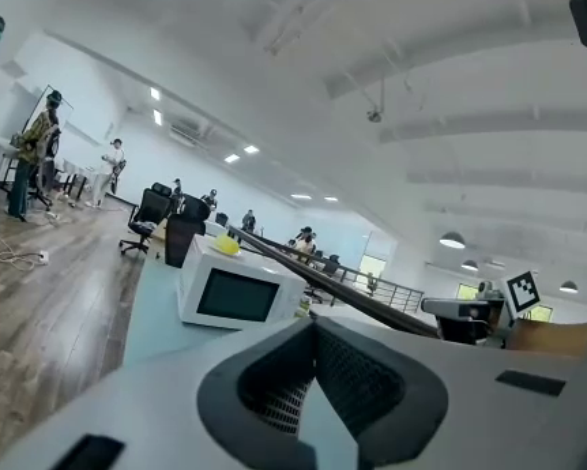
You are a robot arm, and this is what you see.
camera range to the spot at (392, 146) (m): 3.8
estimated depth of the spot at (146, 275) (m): 0.8
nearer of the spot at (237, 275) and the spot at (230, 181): spot at (237, 275)
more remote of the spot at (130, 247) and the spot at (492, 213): spot at (492, 213)
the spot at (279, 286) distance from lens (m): 0.8
